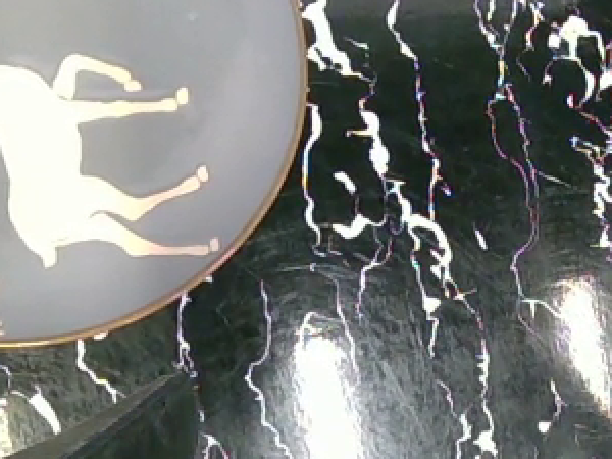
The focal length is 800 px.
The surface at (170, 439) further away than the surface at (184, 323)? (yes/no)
no
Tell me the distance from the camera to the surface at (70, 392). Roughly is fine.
33 cm
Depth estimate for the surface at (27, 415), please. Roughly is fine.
33 cm
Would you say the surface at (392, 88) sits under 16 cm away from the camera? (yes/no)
no
